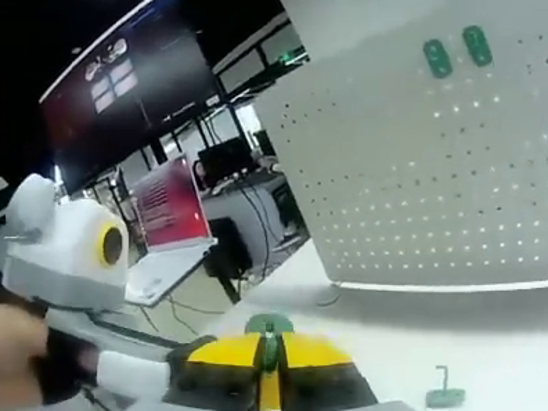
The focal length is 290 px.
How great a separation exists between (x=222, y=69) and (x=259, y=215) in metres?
3.058

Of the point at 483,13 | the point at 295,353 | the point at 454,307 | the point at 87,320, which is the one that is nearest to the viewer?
the point at 295,353

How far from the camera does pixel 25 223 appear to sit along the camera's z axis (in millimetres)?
117

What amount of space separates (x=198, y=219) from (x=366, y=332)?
0.509 m

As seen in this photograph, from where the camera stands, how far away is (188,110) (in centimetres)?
63.1

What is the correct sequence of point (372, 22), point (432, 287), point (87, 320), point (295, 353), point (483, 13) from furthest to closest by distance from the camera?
point (372, 22) → point (432, 287) → point (483, 13) → point (87, 320) → point (295, 353)

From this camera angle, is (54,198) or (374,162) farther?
(374,162)

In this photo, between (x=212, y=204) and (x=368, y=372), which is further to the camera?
(x=212, y=204)

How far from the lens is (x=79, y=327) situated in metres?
0.106

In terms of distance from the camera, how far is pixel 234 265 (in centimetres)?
266.5

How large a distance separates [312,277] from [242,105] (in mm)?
4423

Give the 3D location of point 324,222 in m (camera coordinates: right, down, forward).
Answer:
(0.085, 0.028, 0.485)

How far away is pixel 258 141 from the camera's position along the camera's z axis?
15.081 ft

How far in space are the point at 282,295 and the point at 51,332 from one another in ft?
1.725

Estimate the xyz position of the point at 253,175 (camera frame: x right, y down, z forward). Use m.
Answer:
(-0.201, -0.306, 2.939)

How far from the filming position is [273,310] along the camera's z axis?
552mm

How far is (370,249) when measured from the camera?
44.5 cm

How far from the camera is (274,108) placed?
44.4cm

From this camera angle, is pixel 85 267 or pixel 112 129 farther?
pixel 112 129

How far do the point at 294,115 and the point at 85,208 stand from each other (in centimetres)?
34.5

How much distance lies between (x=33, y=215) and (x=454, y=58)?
1.270 ft

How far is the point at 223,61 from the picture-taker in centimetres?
432.0

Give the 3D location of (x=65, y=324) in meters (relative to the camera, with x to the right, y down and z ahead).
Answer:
(-0.096, 0.057, 0.103)
